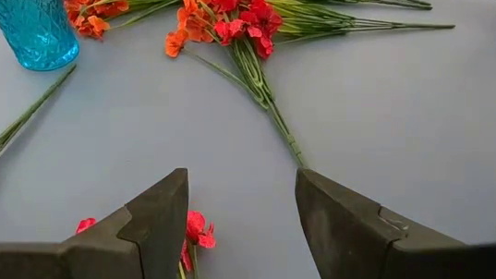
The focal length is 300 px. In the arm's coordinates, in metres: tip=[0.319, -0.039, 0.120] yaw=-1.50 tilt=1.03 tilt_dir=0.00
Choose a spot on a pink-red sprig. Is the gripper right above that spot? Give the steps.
Pink-red sprig: at (196, 230)
Going straight down, the gripper lands at: (209, 268)
Offset right in the image ~ -0.012 m
Offset up in the image ~ 0.019 m
Image right, in the arm's axes = (cos(yaw), sin(yaw)) = (cos(-1.50), sin(-1.50)) = (0.071, -0.997)
Image up, in the arm's axes = (-sin(yaw), cos(yaw)) = (0.997, 0.071)
Move = offset right * image right + offset up * image up = -0.012 * (0.071, -0.997) + 0.019 * (0.997, 0.071) = (0.018, 0.013) m
Goal = tip + move = (0.319, -0.039) + (0.018, 0.013) = (0.337, -0.026) m
Length of the move = sqrt(0.018**2 + 0.013**2) = 0.022 m
Lined up (within 0.02 m)? 0.022 >= 0.02, so no
